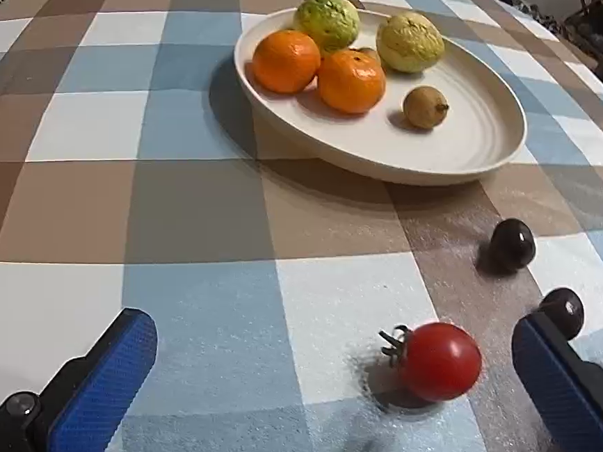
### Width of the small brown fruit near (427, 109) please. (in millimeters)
approximately 31 millimeters

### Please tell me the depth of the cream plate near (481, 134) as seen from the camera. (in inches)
approximately 12.5 inches

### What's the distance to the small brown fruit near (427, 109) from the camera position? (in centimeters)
approximately 28.9 centimeters

